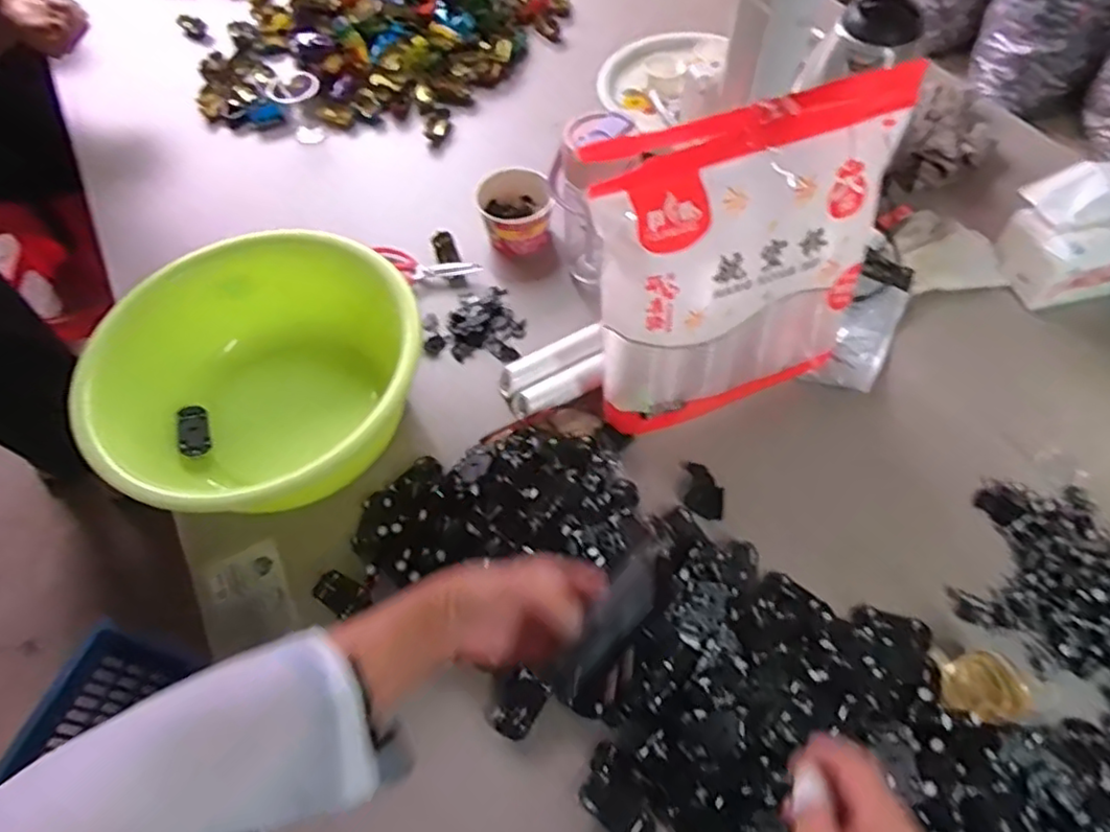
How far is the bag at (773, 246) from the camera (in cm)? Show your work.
Opposite edges: (577, 159), (926, 68)
True span ≈ 34.1 cm
Span in pixels = √((926 - 577)² + (159 - 68)²) = 361 px
Focal length ≈ 670 px
Depth = focal length · true span / span in pixels = 670 · 34.1 / 361 = 63.3 cm
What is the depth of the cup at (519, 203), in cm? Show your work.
Opposite edges: (514, 167), (514, 256)
True span ≈ 11.2 cm
Span in pixels = 256 - 167 = 89 px
Depth = focal length · true span / span in pixels = 670 · 11.2 / 89 = 84.3 cm
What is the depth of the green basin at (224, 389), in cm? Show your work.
Opposite edges: (74, 371), (415, 371)
True span ≈ 35.8 cm
Span in pixels = 415 - 74 = 341 px
Depth = focal length · true span / span in pixels = 670 · 35.8 / 341 = 70.3 cm
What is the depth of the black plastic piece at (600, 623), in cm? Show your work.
Opposite edges: (657, 546), (552, 692)
True span ≈ 12.7 cm
Span in pixels = √((657 - 552)² + (692 - 546)²) = 180 px
Depth = focal length · true span / span in pixels = 670 · 12.7 / 180 = 47.3 cm
